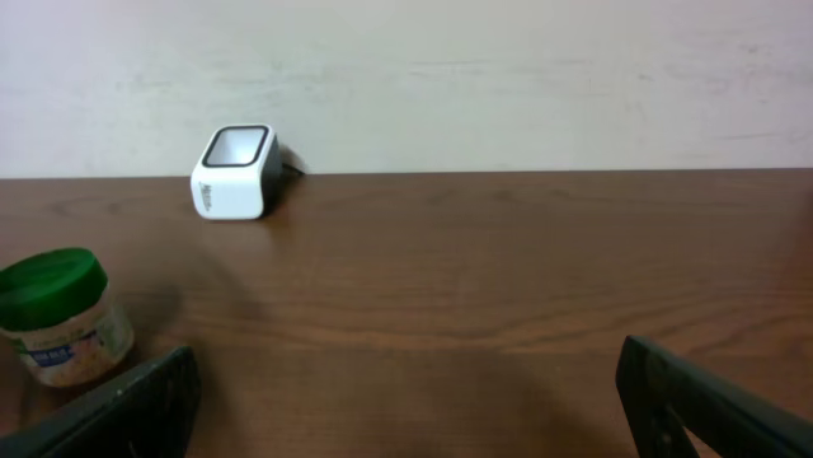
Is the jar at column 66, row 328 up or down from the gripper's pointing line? Go down.
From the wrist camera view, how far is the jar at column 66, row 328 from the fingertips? About 29.5 centimeters from the jar at column 66, row 328.
